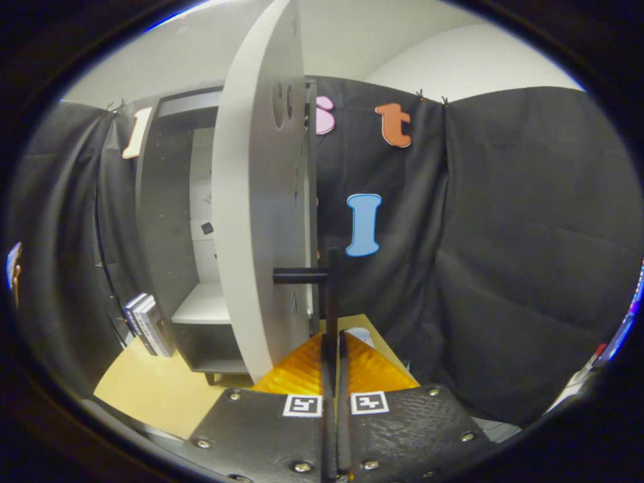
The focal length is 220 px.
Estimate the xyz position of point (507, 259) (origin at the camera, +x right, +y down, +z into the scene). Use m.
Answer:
(0.791, 0.077, 0.691)

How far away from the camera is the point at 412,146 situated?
3.205 ft

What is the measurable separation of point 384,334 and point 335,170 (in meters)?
1.18

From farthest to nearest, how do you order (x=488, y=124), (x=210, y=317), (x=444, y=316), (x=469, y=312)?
(x=444, y=316), (x=469, y=312), (x=488, y=124), (x=210, y=317)

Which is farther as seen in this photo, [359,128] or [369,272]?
[369,272]

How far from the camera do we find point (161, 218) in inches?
17.72

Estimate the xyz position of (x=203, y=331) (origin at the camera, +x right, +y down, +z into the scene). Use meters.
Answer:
(-0.405, 0.339, 0.606)

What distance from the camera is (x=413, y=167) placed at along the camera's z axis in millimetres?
1008

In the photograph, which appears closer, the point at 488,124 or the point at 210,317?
the point at 210,317

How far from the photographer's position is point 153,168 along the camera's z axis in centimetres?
38.7

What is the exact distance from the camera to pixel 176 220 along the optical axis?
54.7 centimetres

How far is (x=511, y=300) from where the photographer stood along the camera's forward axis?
2.122ft

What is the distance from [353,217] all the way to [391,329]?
0.90 metres

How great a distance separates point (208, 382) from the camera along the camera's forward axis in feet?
1.56

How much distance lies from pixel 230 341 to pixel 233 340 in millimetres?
12

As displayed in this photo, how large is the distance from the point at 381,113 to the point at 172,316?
125.1 cm

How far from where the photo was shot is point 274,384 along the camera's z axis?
8.0 cm

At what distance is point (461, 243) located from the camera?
96.6 cm

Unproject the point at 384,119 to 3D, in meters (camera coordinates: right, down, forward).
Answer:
(0.298, -0.701, 0.906)

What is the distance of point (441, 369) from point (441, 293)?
0.61 meters

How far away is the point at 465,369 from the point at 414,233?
0.96 m

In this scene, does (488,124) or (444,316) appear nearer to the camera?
(488,124)

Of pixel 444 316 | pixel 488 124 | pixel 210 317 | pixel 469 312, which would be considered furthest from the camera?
pixel 444 316
